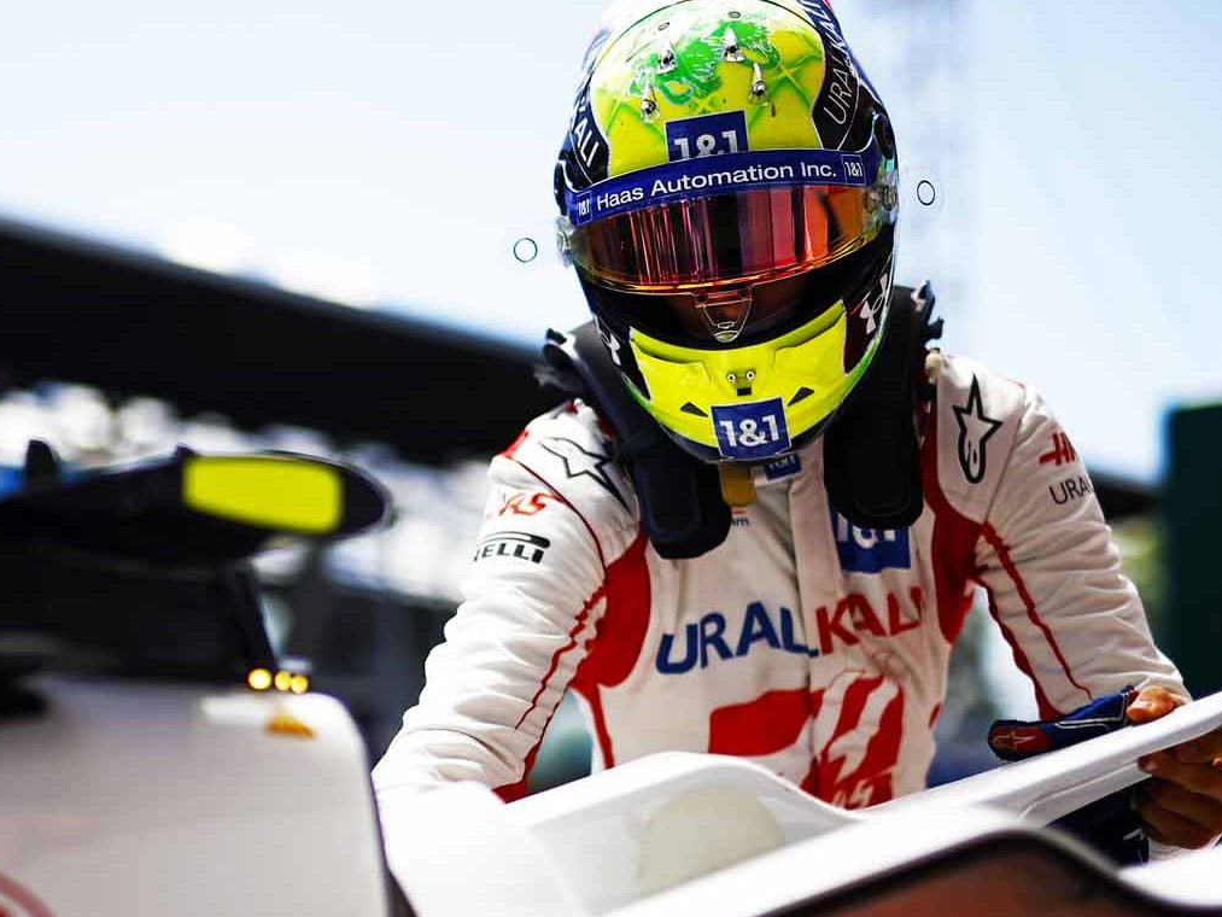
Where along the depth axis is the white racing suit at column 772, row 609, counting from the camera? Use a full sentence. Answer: The white racing suit at column 772, row 609 appears at a camera distance of 2.27 m.
